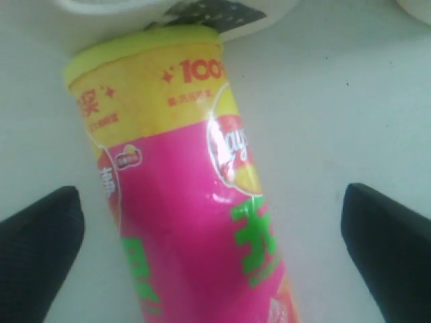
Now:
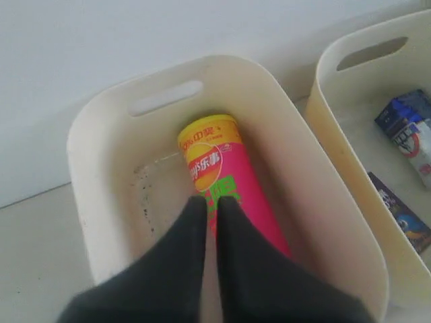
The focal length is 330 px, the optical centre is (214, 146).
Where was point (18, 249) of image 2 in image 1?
out of view
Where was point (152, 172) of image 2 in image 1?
out of view
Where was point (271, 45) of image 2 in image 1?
out of view
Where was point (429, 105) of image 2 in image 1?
out of view
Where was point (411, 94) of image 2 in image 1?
out of view
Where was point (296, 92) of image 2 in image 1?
out of view
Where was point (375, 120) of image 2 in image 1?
out of view
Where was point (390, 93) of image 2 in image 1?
out of view
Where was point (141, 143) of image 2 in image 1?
out of view
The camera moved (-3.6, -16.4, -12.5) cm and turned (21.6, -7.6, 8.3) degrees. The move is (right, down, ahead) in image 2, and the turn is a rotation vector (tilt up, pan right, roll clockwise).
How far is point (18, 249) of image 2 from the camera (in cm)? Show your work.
In image 1: out of view, so can't triangulate
Estimated depth ≈ 38.4 cm
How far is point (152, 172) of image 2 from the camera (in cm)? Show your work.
In image 1: out of view, so can't triangulate
Estimated depth ≈ 40.1 cm
